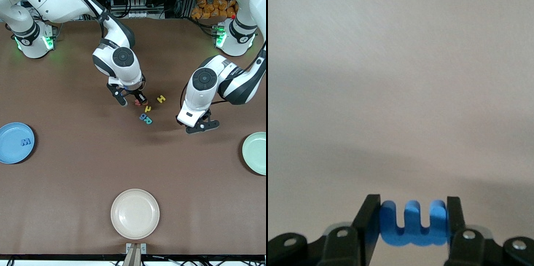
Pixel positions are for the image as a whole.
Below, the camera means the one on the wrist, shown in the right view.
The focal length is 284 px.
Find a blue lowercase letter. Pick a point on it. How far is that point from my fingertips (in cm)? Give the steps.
Where the fingertips would meet: pixel (412, 219), depth: about 16.4 cm
Blue lowercase letter: pixel (414, 224), depth: about 15.1 cm
Forward = object depth - fingertip depth = 15.1 - 16.4 = -1.3 cm
Right of the fingertips: about 0.1 cm
Down from the fingertips: about -0.3 cm
Total distance = sqrt(forward^2 + right^2 + down^2) = sqrt((-1.3)^2 + 0.1^2 + (-0.3)^2) = 1.3 cm
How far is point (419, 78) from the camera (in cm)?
24.9
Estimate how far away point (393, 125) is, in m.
0.258
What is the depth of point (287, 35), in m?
0.258
